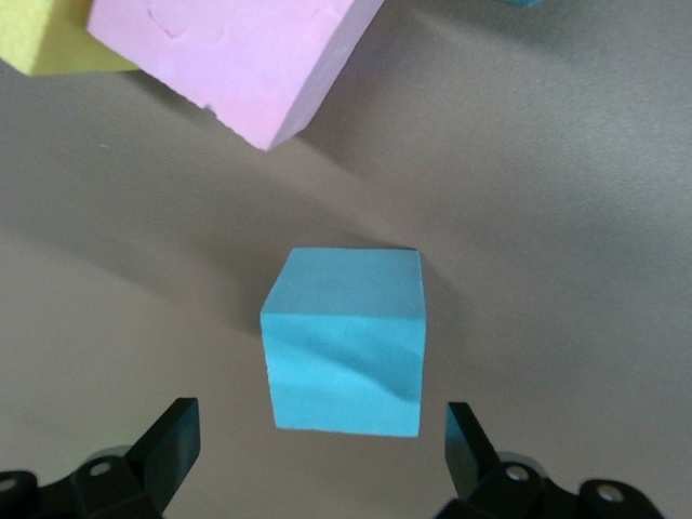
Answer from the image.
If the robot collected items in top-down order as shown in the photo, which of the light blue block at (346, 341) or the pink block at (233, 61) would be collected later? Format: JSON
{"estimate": "the light blue block"}
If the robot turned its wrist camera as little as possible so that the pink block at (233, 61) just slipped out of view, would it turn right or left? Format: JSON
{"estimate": "right"}
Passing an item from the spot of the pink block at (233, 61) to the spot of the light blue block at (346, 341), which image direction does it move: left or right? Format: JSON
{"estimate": "right"}
